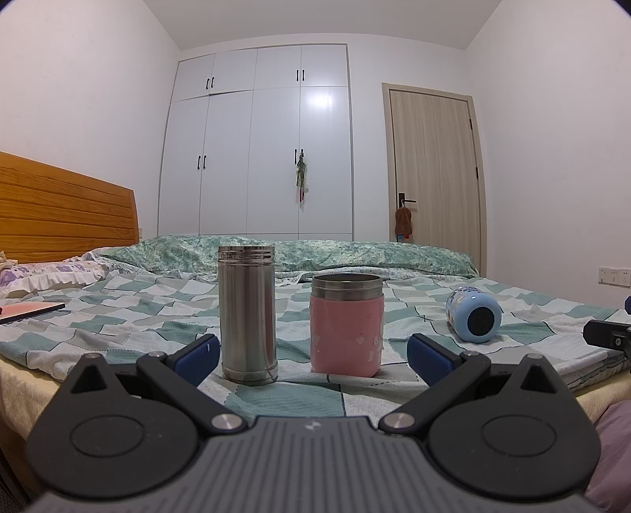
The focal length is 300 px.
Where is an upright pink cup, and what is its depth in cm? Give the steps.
Location: (346, 330)
Opposite edges: (310, 323), (383, 326)
Apparent size = sqrt((383 - 310)**2 + (326 - 323)**2) = 73 px
Actual size ~ 7.7 cm
Depth = focal length * actual size / apparent size = 300 * 7.7 / 73 = 31.6 cm
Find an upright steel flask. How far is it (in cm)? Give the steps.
Location: (247, 314)
Opposite edges: (219, 316), (275, 315)
Apparent size = sqrt((275 - 219)**2 + (316 - 315)**2) = 56 px
Actual size ~ 5.9 cm
Depth = focal length * actual size / apparent size = 300 * 5.9 / 56 = 31.6 cm
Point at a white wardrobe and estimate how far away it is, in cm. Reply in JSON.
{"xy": [260, 150], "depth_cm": 234.3}
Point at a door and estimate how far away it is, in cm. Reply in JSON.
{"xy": [434, 178], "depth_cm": 234.0}
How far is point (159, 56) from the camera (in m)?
1.965
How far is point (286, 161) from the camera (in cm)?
234.4
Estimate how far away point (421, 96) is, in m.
2.307
